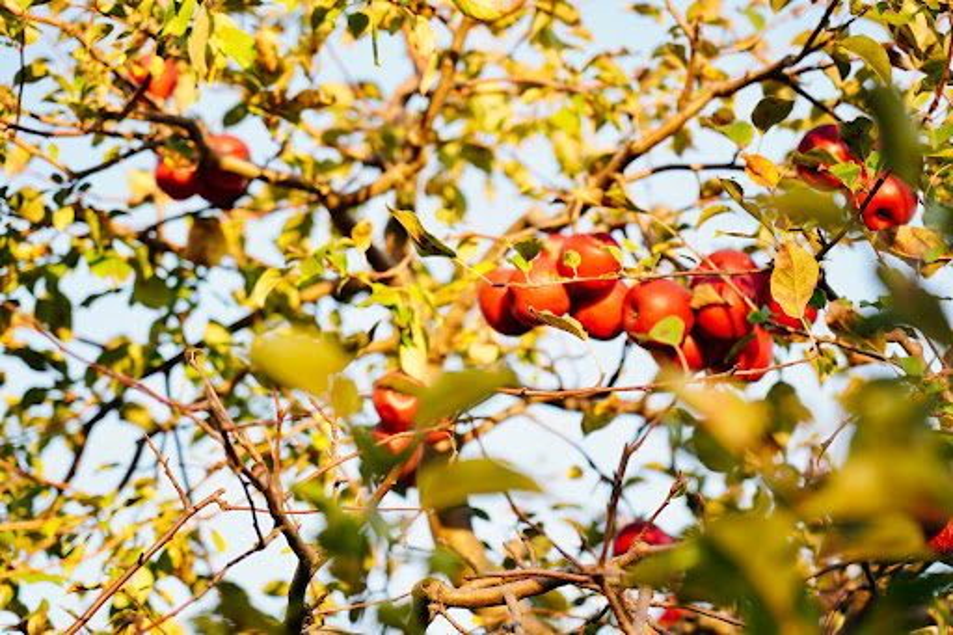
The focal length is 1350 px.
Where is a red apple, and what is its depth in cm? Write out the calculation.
Pixel: (730, 298)
Endpoints: (721, 337), (734, 250)
Size in the image = sqrt((734 - 721)**2 + (337 - 250)**2) = 88 px
Real size ~ 8.3 cm
Distance from the camera = focal length * real size / size in the image = 1350 * 8.3 / 88 = 127.3 cm
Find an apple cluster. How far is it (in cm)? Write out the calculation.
Pixel: (646, 304)
Endpoints: (483, 282), (810, 319)
Size in the image = sqrt((810 - 483)**2 + (319 - 282)**2) = 329 px
Real size ~ 31.9 cm
Distance from the camera = focal length * real size / size in the image = 1350 * 31.9 / 329 = 130.9 cm
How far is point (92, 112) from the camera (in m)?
1.50
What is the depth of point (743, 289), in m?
1.24
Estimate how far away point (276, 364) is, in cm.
60.7
